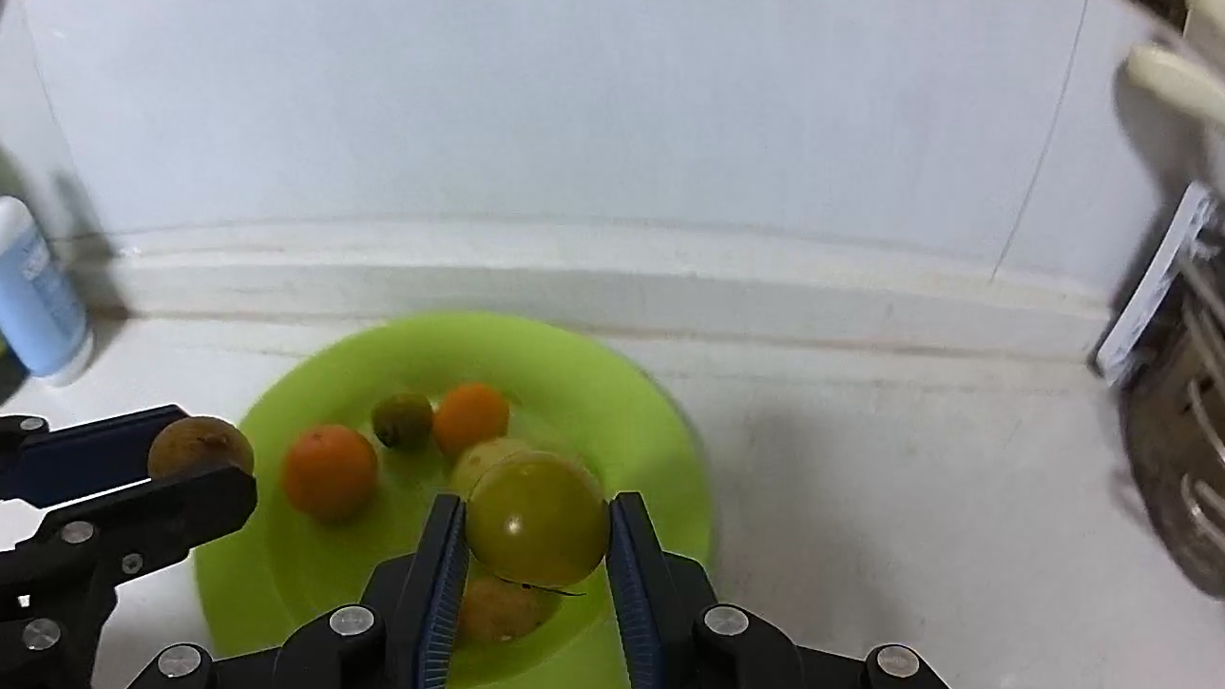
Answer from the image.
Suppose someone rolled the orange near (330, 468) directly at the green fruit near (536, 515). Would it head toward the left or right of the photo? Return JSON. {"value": "right"}
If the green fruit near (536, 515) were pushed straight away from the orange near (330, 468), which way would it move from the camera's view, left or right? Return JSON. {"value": "right"}
